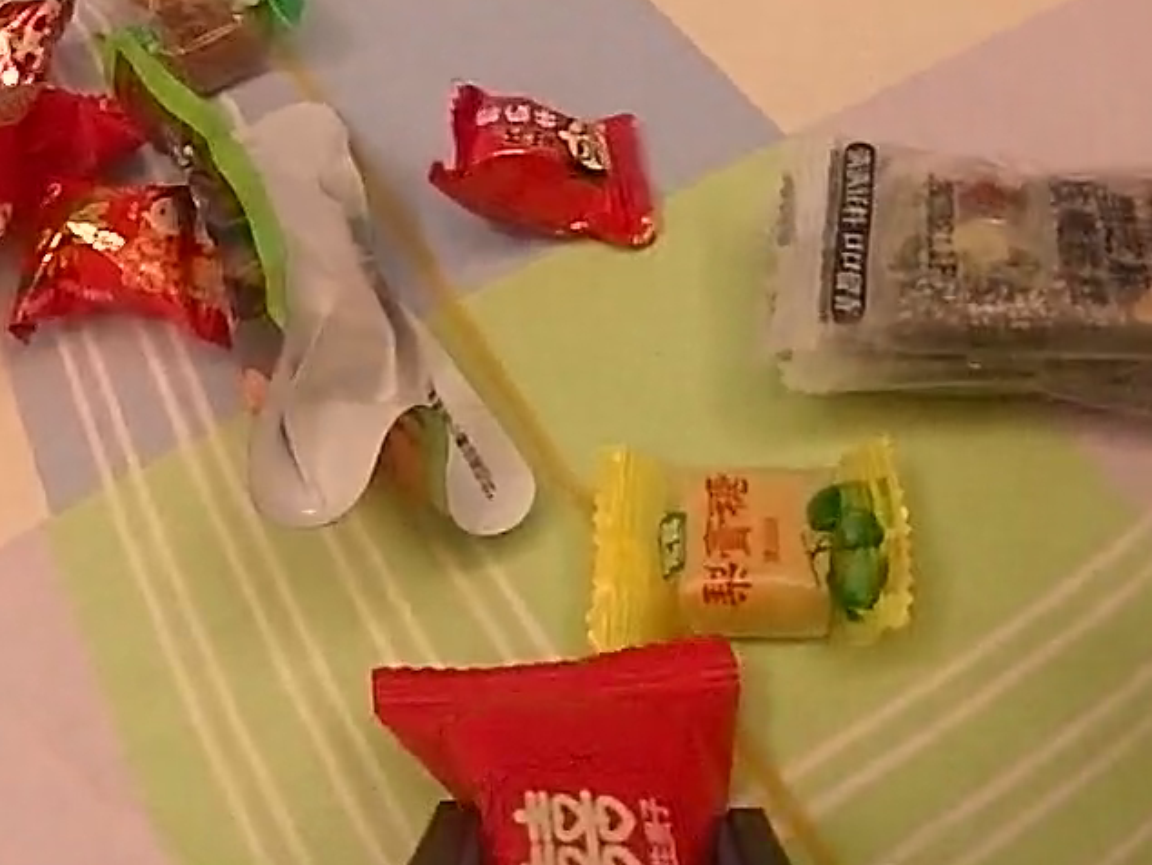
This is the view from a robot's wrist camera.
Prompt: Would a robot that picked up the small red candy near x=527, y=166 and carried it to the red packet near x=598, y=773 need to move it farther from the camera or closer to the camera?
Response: closer

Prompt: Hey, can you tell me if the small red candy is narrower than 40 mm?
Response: yes

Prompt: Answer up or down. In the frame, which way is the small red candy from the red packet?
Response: up

